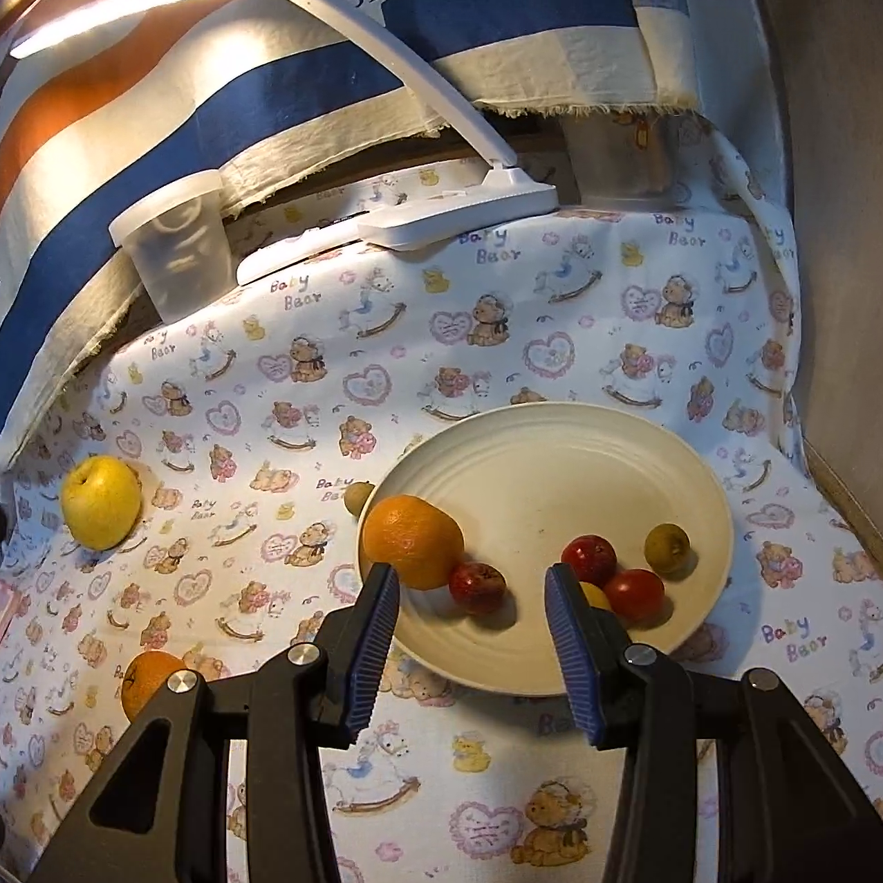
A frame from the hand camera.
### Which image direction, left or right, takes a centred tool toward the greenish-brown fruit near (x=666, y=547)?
right

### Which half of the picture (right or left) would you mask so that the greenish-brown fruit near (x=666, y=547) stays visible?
left

